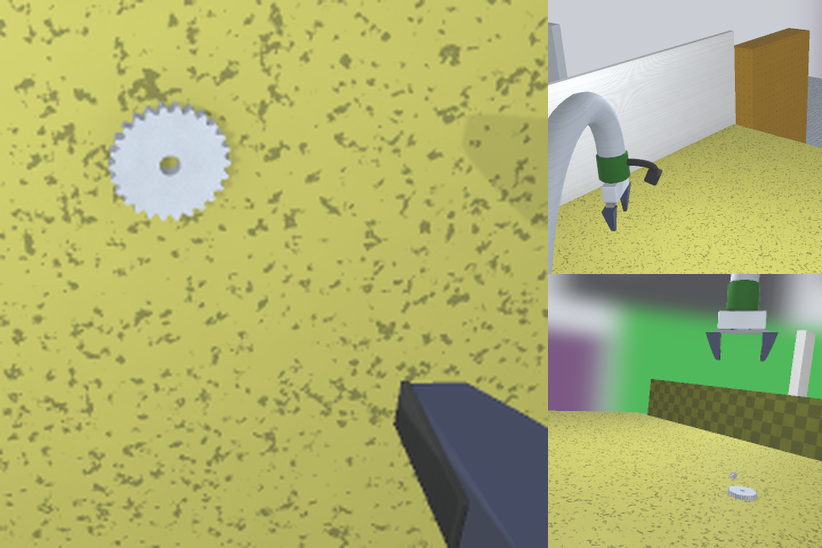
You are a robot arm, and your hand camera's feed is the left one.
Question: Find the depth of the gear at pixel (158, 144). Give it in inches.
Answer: approximately 13.7 in

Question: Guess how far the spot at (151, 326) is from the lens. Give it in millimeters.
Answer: approximately 402 mm

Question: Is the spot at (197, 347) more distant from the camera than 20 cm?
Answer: yep

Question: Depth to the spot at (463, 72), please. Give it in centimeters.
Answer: approximately 37.4 cm

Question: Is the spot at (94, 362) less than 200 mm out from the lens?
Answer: nope

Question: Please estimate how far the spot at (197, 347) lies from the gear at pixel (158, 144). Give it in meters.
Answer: approximately 0.117 m

